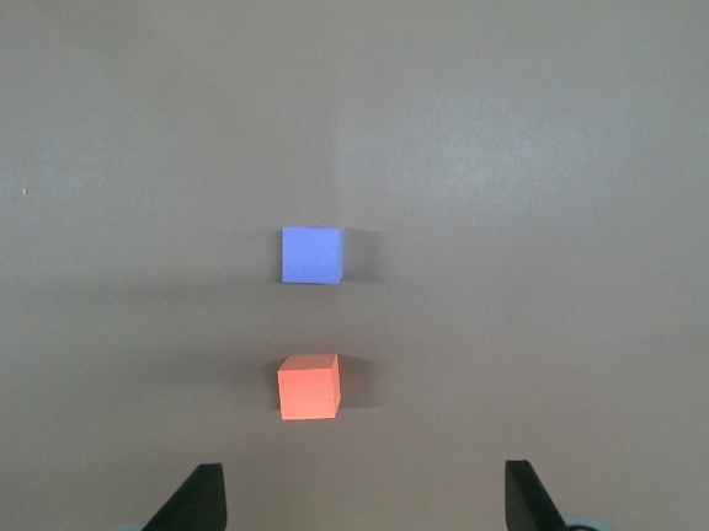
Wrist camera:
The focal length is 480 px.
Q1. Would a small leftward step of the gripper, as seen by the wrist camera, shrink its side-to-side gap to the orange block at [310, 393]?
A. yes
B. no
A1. A

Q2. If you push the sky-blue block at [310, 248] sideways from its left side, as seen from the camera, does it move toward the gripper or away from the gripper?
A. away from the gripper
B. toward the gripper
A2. B

